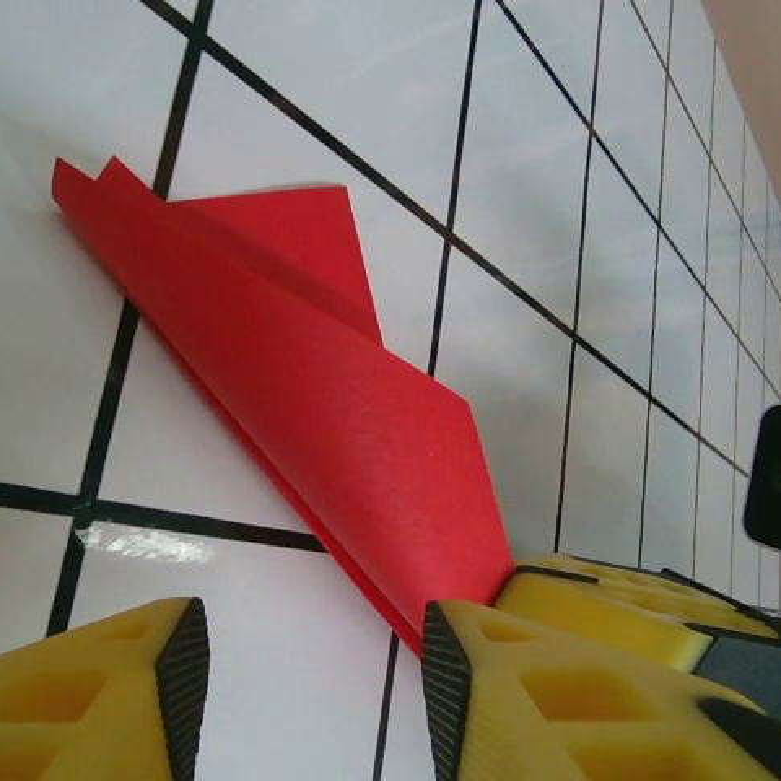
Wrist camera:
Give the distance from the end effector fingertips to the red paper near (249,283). 6.0 centimeters.
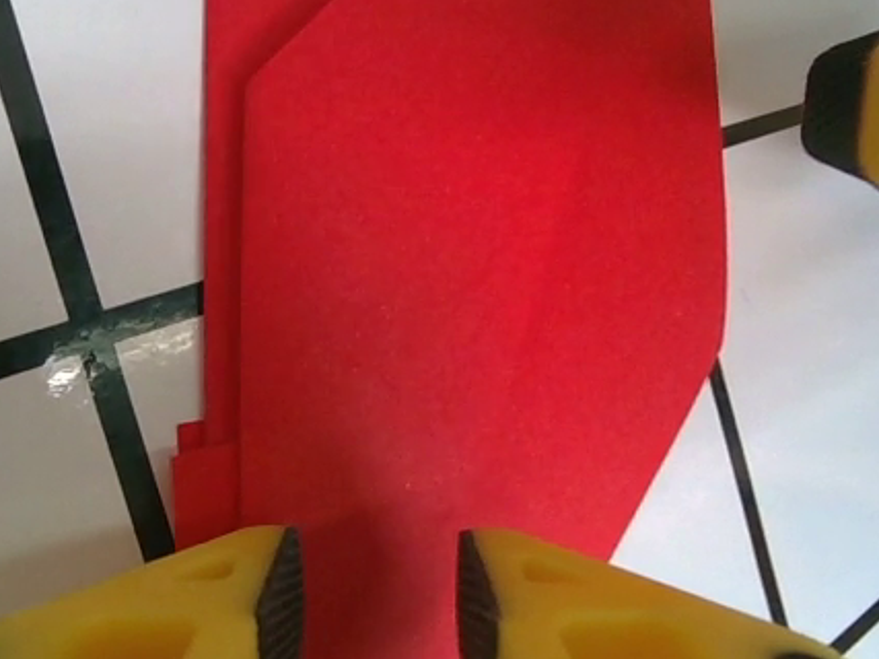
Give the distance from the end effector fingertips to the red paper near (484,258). 4.6 centimeters.
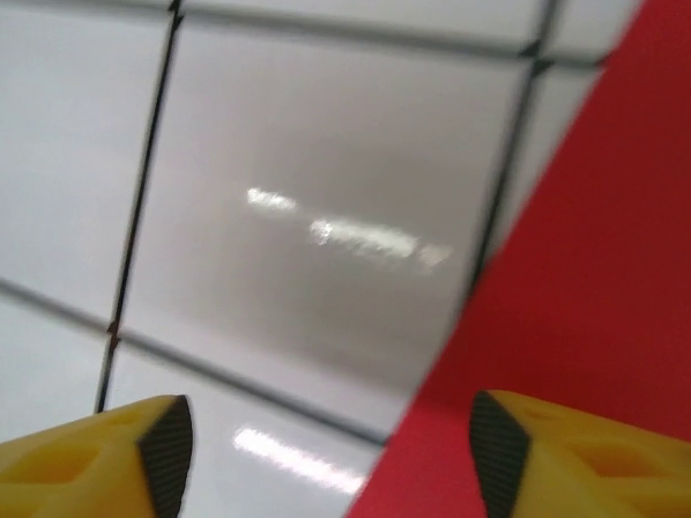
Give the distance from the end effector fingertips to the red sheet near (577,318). 5.9 centimeters.
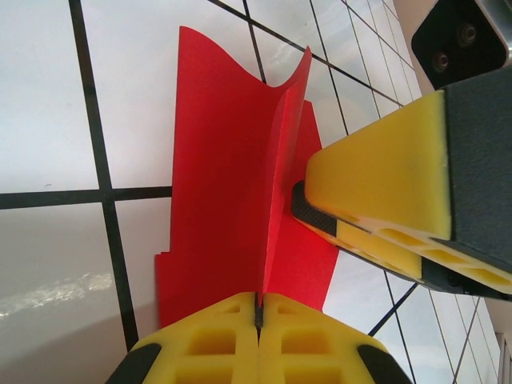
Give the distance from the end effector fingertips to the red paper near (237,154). 7.3 centimeters.
